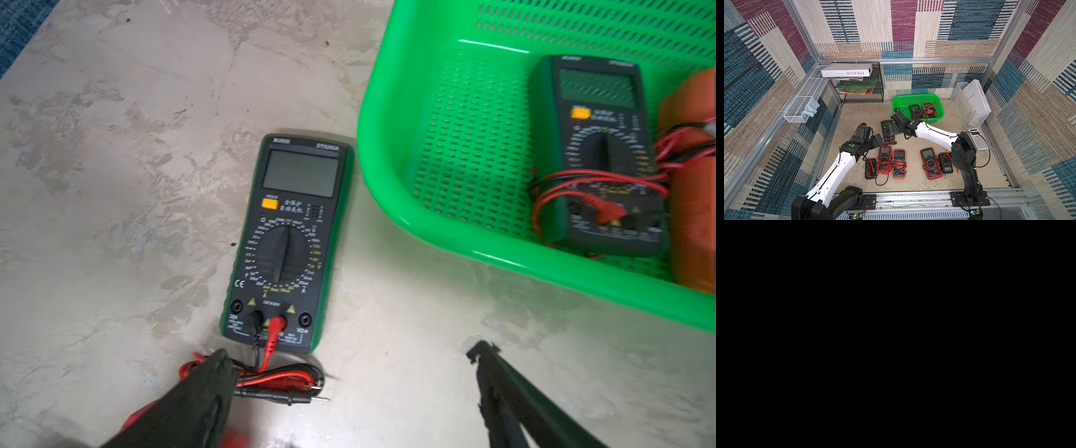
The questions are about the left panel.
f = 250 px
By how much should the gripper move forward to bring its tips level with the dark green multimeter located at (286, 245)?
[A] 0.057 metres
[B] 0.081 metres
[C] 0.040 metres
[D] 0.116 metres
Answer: [D]
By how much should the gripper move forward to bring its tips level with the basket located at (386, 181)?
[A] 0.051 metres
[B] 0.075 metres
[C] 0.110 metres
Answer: [B]
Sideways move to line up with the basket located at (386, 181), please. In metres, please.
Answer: right: 0.018 metres
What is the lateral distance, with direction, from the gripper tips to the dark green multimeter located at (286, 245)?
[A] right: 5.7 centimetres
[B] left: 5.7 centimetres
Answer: [B]
